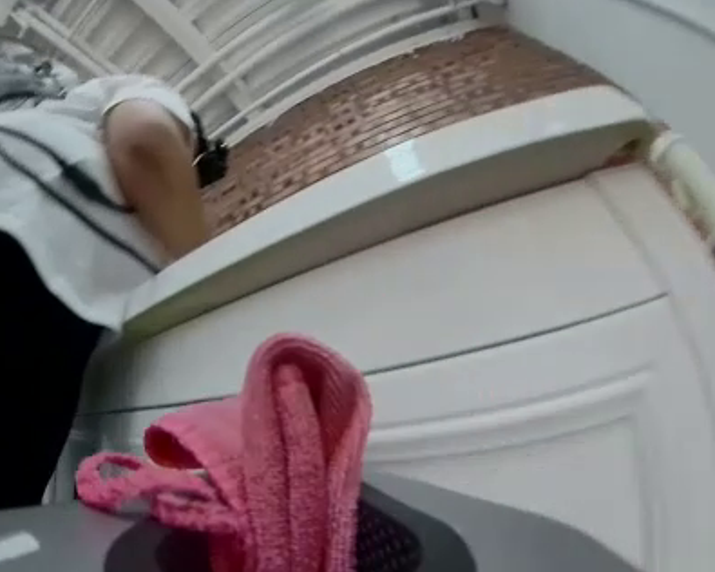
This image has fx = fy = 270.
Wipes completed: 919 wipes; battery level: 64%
Which of the two, the pink cloth near (286, 513) or the surface at (391, 162), is further from the camera?
=> The surface at (391, 162).
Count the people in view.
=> One person
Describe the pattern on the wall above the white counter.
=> It has rows of small reddish-brown bricks with lighter lines between them.
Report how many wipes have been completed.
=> 919 wipes have been completed.
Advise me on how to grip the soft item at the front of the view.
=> Pinch a raised fold gently but firmly, keeping the loose loop from snagging on anything.
What is the depth value of the surface at (362, 527)? No need to be exact. Spell it out.
=> Seven centimetres.
